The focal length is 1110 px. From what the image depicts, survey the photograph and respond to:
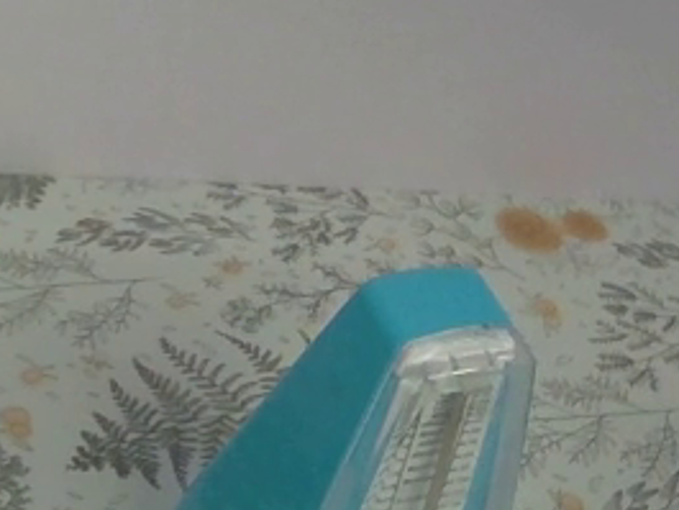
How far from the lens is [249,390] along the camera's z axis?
52.7 centimetres

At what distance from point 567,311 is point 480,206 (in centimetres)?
8.8

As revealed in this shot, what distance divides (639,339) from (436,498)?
0.332 meters

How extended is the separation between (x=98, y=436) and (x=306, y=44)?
0.234 metres

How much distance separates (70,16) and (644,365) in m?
0.352

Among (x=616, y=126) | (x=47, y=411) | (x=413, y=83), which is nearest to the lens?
(x=47, y=411)

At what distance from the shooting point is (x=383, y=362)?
0.972 ft

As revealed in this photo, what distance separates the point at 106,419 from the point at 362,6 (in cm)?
24.8

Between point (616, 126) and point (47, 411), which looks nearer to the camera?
point (47, 411)

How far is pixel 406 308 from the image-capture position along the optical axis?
300mm

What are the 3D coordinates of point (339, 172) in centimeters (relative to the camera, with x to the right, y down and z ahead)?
(-0.2, -4.9, 65.3)

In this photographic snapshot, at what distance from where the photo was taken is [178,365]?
0.526 metres

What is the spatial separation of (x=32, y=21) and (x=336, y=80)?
16.8 centimetres

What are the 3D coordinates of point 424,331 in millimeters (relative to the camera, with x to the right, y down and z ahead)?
(21, 20, 296)

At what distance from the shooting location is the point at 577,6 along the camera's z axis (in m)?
0.612

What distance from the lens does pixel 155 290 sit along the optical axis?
1.830 feet

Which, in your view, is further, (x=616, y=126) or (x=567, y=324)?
(x=616, y=126)

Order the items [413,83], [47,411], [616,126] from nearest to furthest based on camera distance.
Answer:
[47,411], [413,83], [616,126]

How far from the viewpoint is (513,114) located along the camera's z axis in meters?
0.654

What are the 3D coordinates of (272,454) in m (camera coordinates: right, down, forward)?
(-0.022, 0.062, 0.350)

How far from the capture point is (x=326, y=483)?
318mm

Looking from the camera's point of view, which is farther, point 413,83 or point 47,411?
point 413,83

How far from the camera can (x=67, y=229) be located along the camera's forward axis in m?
0.575
